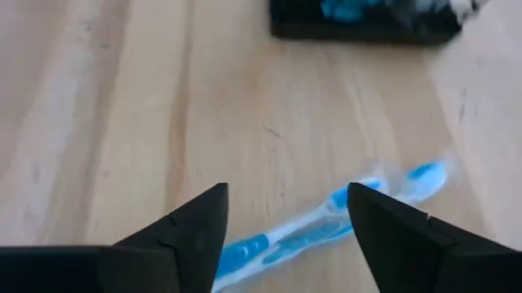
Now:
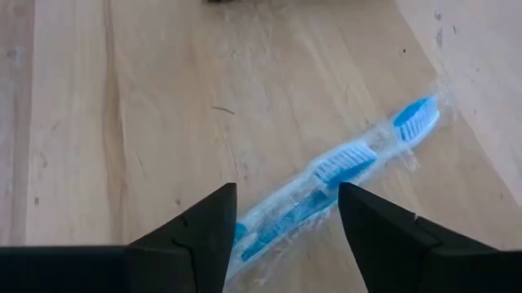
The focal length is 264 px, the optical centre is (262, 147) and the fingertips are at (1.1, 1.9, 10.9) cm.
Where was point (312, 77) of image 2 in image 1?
[351, 122]
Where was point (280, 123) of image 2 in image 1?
[318, 155]
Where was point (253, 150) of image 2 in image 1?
[292, 173]
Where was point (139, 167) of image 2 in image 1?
[195, 177]
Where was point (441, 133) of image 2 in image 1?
[447, 193]
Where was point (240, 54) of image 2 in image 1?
[294, 88]
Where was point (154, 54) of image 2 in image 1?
[222, 71]
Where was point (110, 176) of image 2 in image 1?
[169, 175]
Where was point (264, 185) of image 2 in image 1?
[297, 204]
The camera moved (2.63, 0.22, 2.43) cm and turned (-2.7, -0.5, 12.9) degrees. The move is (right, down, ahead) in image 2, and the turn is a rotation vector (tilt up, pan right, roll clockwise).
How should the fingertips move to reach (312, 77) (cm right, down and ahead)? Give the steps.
In image 1: (351, 122)
Lens distortion: small
With the camera's turn undone = (351, 122) rotated by (2.7, 0.5, -12.9) degrees = (345, 90)
Parallax in x = 345 - 312 = 33 px
Pixels from centre = 345 - 262 = 83 px
Depth = (focal length * move right - pixels from centre * move ahead) / parallax = (264 * 2.63 - 83 * 2.43) / 33 = (694.32 - 201.69) / 33 = 492.63 / 33 = 14.9 cm
Right of the camera = (x - centre x) * depth / focal length = (312 - 262) * 14.9 / 264 = 2.8 cm
Down from the camera = (y - centre y) * depth / focal length = (77 - 147) * 14.9 / 264 = -4.0 cm
From the fingertips = (right, down, depth) - fingertips = (2.8, -4.0, 14.9) - (1.1, 1.9, 10.9) = (1.7, -5.9, 4.0) cm
Between the fingers? no
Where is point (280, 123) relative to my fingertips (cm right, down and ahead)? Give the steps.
In image 1: (318, 155)
Lens distortion: small
With the camera's turn undone = (318, 155) rotated by (2.7, 0.5, -12.9) degrees = (319, 130)
Parallax in x = 319 - 280 = 39 px
Pixels from centre = 319 - 262 = 57 px
Depth = (focal length * move right - pixels from centre * move ahead) / parallax = (264 * 2.63 - 57 * 2.43) / 39 = (694.32 - 138.51) / 39 = 555.81 / 39 = 14.3 cm
Right of the camera = (x - centre x) * depth / focal length = (280 - 262) * 14.3 / 264 = 1.0 cm
Down from the camera = (y - centre y) * depth / focal length = (123 - 147) * 14.3 / 264 = -1.3 cm
From the fingertips = (right, down, depth) - fingertips = (1.0, -1.3, 14.3) - (1.1, 1.9, 10.9) = (-0.1, -3.2, 3.4) cm
Between the fingers? no
